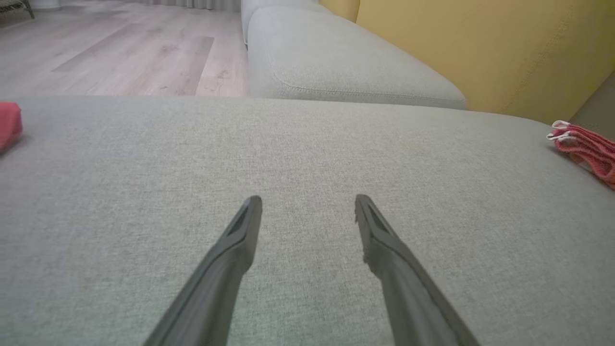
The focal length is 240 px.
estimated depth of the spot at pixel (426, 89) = 581 millimeters
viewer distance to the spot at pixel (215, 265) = 71 millimeters
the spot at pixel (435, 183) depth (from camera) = 221 millimeters
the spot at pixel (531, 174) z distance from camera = 268 millimeters
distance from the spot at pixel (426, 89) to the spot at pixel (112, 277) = 676 millimeters
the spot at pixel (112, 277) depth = 126 millimeters
